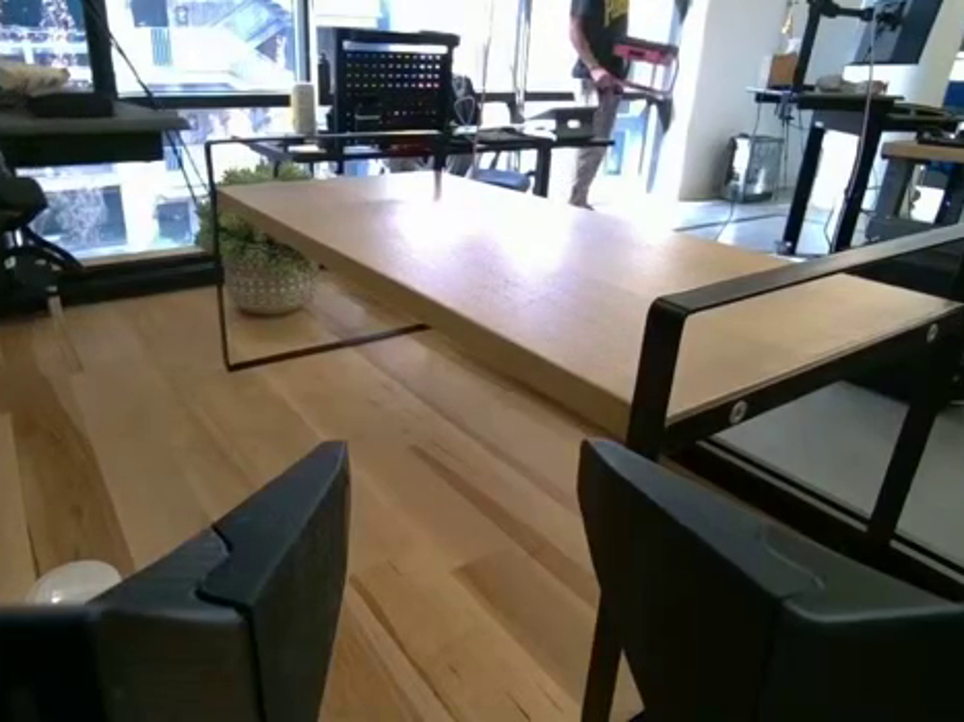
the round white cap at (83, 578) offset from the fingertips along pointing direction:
10.4 cm
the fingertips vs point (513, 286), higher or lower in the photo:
lower
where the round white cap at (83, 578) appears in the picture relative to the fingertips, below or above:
below
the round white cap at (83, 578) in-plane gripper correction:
13.2 cm to the left, 10.9 cm down
